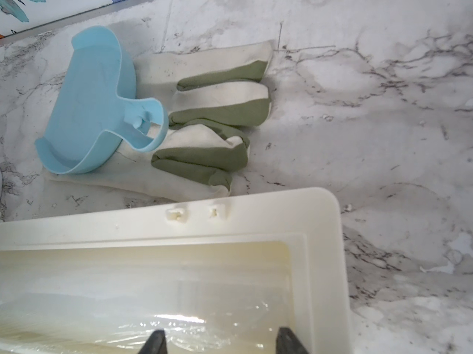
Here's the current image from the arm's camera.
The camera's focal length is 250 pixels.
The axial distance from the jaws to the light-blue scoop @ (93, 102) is 0.220 metres.
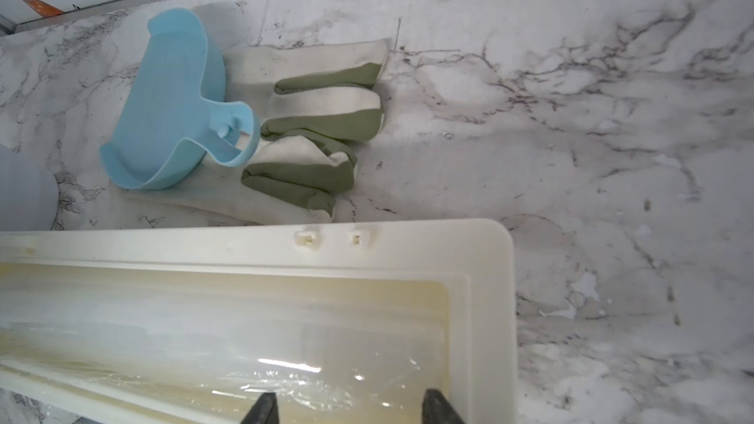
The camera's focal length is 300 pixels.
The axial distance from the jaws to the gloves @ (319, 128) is 0.152 metres.
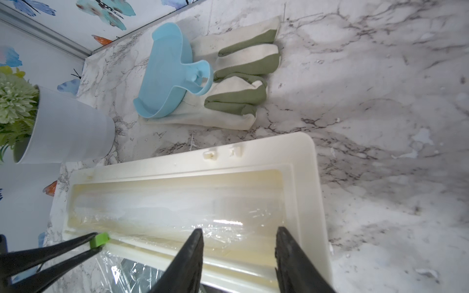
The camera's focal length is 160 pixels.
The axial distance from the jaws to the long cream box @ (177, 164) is 0.047 metres.
